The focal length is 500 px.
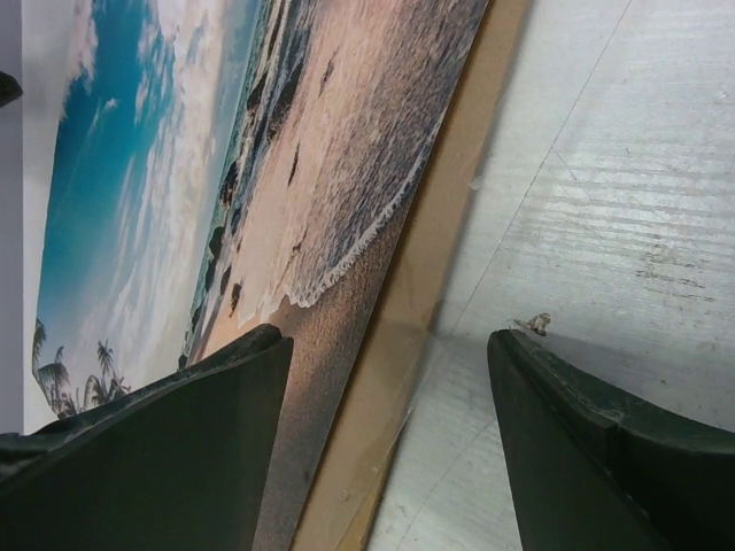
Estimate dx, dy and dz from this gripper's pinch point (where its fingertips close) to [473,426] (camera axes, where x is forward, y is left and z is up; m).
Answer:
(0.004, -0.027, -0.029)

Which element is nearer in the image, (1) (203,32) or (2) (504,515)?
(2) (504,515)

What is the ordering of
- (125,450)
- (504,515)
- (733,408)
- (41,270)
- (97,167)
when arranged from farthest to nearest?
1. (41,270)
2. (97,167)
3. (504,515)
4. (733,408)
5. (125,450)

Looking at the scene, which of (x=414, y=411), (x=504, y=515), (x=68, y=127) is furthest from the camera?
(x=68, y=127)

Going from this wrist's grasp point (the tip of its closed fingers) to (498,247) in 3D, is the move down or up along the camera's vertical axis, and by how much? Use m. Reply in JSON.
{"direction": "up", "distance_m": 0.026}

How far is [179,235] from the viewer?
0.257 meters

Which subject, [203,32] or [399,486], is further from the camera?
[203,32]

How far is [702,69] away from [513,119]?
0.046 m

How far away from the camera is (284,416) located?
21.0cm

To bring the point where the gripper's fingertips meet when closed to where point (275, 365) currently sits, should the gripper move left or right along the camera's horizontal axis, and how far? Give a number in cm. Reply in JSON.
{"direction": "left", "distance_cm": 3.1}

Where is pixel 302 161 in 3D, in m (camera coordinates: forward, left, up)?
(0.194, 0.025, 0.044)

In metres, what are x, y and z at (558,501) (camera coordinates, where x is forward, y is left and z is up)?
(0.086, -0.034, -0.040)

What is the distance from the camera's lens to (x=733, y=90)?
104 millimetres

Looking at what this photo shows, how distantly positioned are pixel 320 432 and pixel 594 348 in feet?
0.365

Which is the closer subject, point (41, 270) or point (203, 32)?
point (203, 32)

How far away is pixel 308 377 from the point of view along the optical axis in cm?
19.8

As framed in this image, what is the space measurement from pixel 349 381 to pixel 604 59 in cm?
13.2

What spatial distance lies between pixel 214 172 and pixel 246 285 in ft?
0.184

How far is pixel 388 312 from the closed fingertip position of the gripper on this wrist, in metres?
0.023

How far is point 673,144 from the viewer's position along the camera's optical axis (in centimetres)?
11.2

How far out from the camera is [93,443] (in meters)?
0.063

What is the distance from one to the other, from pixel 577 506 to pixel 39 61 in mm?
451

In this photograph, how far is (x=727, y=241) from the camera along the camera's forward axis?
0.350 feet

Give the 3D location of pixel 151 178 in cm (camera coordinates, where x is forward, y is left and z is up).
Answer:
(27.4, 11.6, 5.2)

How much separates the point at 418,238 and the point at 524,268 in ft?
0.121

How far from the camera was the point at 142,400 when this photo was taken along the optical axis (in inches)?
3.51

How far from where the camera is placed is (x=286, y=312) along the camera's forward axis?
0.674 feet
